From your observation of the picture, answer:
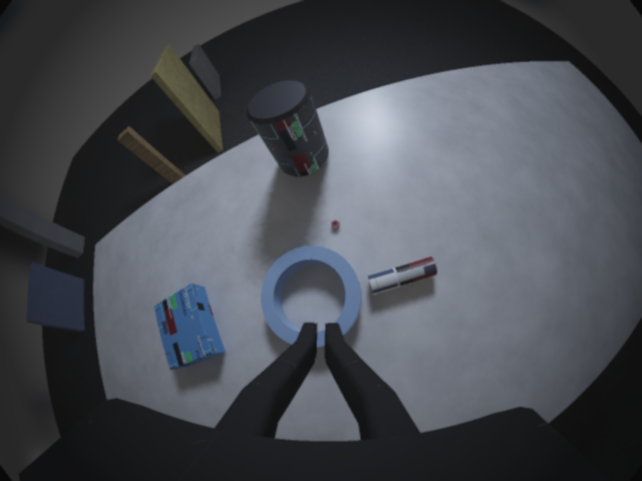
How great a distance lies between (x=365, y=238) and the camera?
271 millimetres

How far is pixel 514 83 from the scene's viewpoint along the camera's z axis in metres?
0.30

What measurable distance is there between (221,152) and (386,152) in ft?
5.14

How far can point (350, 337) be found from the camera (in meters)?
0.24

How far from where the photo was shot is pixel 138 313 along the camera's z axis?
313 mm

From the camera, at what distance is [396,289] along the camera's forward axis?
245 millimetres

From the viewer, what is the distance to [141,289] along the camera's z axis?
12.83 inches

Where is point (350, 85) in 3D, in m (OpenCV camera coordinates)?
(0.214, -1.119, 1.505)

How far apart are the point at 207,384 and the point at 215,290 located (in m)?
0.13

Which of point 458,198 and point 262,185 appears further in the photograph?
point 262,185

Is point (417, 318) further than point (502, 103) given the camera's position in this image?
No

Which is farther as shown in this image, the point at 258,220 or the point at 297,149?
the point at 258,220

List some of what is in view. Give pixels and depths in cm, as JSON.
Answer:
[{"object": "box", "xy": [188, 328], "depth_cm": 25.2}, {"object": "can", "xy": [290, 127], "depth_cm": 23.0}, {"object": "battery", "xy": [402, 275], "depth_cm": 22.8}]

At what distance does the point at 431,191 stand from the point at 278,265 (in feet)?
0.66

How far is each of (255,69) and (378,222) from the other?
240.9 centimetres

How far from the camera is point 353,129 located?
0.33m

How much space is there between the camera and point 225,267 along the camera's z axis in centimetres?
30.0

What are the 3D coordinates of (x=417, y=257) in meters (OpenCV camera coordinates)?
(0.105, 0.018, 0.251)
